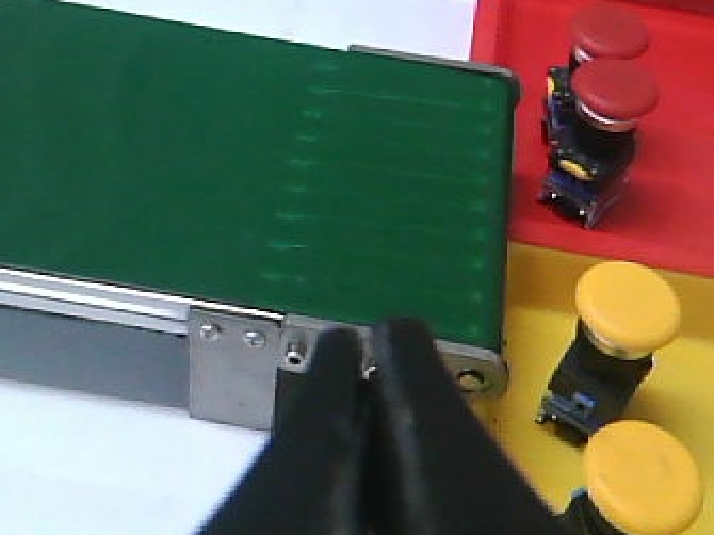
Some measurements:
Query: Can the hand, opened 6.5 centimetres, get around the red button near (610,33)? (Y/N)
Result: Y
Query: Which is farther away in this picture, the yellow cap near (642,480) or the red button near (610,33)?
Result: the red button
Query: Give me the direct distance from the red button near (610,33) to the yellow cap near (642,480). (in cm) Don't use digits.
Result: twenty-three centimetres
